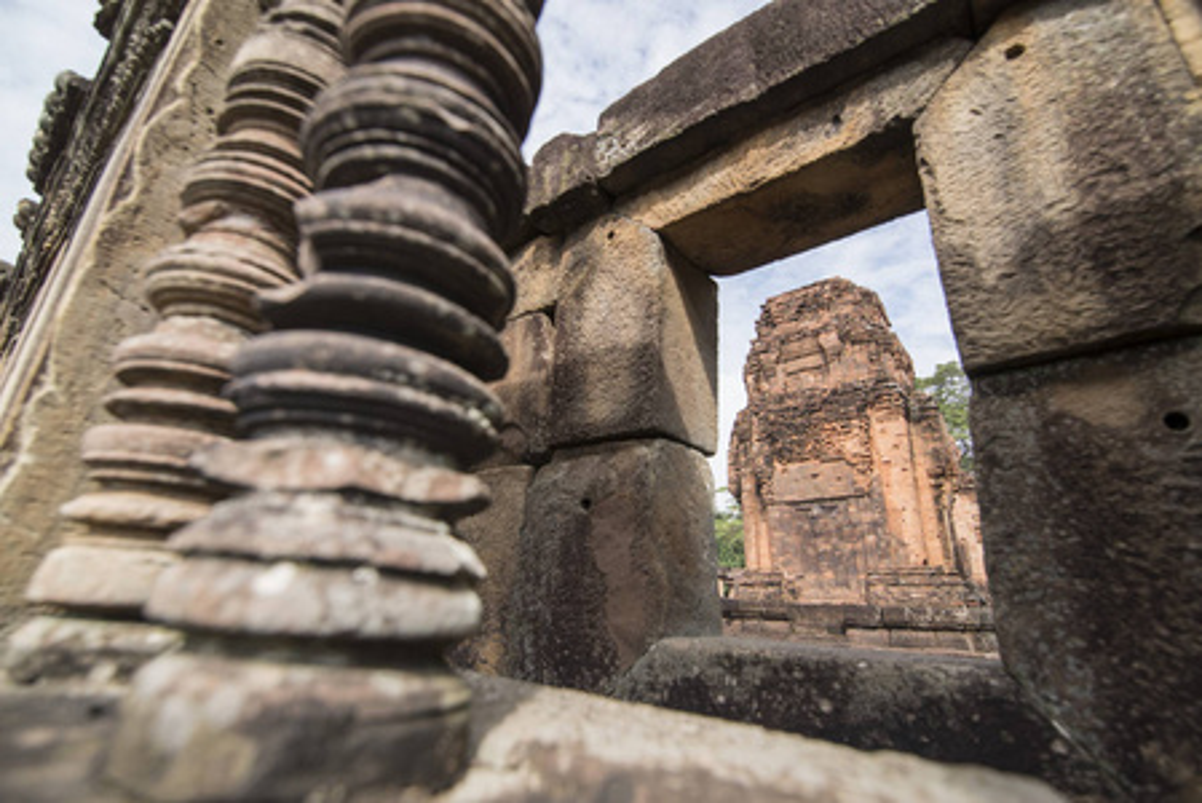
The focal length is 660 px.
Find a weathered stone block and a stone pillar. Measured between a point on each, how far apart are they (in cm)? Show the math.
Weathered stone block: at (801, 175), depth ≈ 179.1 cm
Stone pillar: at (611, 453), depth ≈ 188.3 cm
Difference in the image plane ≈ 92.3 cm
Depth difference = 188.3 − 179.1 = 9.2 cm
Total distance = √(difference in the image plane² + depth difference²) = √(92.3² + 9.2²) = 92.8 cm
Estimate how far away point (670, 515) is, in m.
1.808
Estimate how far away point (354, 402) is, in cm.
88.1
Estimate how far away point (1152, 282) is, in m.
1.228
